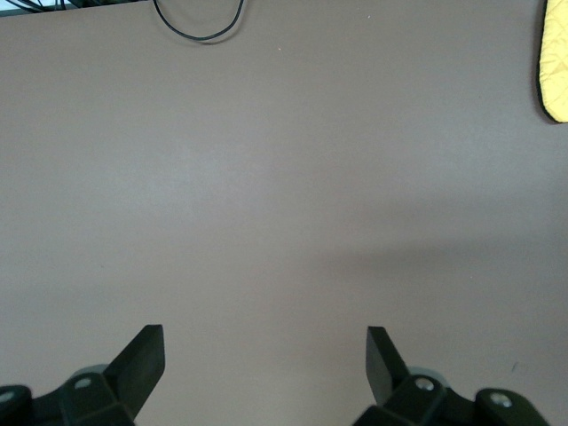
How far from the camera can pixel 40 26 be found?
585 mm

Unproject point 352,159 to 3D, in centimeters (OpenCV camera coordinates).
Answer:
(11.1, -9.7, 58.2)

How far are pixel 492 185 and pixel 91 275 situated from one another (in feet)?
2.35

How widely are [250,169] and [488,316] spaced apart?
0.48 meters

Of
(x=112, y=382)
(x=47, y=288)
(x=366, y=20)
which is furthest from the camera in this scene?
(x=47, y=288)

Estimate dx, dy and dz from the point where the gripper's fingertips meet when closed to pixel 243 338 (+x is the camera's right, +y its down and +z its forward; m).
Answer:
(-0.067, 0.155, 0.448)

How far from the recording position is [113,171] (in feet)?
1.96

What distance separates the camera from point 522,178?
575 millimetres

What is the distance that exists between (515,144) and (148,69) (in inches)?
24.91

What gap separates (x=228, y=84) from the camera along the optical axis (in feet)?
1.91

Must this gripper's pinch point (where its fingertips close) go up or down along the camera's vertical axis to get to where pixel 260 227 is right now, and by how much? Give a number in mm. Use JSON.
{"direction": "up", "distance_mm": 44}

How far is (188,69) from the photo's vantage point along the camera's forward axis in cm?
58.2

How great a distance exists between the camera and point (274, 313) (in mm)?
606

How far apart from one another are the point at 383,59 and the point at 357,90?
66 mm

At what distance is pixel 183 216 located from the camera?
0.60 m

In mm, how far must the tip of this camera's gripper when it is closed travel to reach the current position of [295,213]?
433

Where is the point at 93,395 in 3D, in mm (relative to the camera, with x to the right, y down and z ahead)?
(-56, 52, 98)

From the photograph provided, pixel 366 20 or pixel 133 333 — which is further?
pixel 133 333

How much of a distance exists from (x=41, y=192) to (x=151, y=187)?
20.0cm

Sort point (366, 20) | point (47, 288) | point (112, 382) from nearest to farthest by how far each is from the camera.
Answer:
point (112, 382), point (366, 20), point (47, 288)

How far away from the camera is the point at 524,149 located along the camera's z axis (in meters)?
0.57

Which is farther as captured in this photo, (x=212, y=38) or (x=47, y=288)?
(x=47, y=288)

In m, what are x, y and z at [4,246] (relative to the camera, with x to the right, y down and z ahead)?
(-0.508, 0.053, 0.614)

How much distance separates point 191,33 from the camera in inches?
22.72

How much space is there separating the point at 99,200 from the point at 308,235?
14.65 inches

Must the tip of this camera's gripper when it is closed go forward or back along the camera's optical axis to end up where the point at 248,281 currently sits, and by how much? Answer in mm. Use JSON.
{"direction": "forward", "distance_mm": 439}

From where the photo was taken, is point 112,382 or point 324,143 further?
point 324,143
